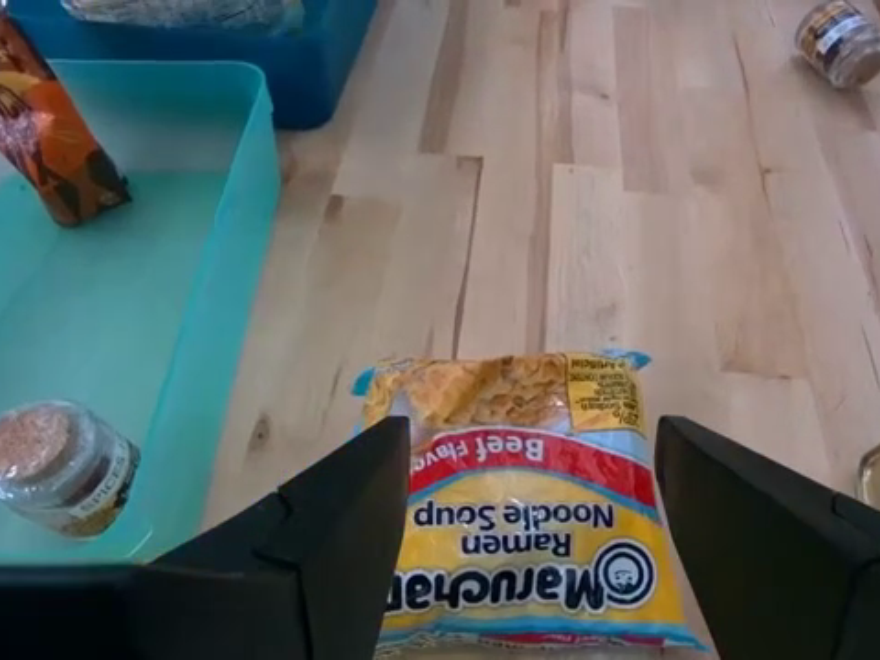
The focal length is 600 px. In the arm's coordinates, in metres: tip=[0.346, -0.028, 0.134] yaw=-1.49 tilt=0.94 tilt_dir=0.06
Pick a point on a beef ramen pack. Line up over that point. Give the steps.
Beef ramen pack: at (523, 532)
Spot straight below the gripper: (506, 570)
Gap right in the picture ≈ 0.006 m
Gap up in the picture ≈ 0.011 m
Picture right, in the arm's axes = (cos(yaw), sin(yaw)) = (cos(-1.49), sin(-1.49)) = (0.081, -0.997)
Picture up, in the arm's axes = (-sin(yaw), cos(yaw)) = (0.997, 0.081)
Move = gap right × picture right + gap up × picture up = 0.006 × (0.081, -0.997) + 0.011 × (0.997, 0.081) = (0.011, -0.005) m
Target = tip + move = (0.346, -0.028) + (0.011, -0.005) = (0.357, -0.033) m
Distance to move = √(0.011² + (-0.005)²) = 0.012 m
Lined up before moving (within 0.02 m)? 0.012 < 0.02, so yes
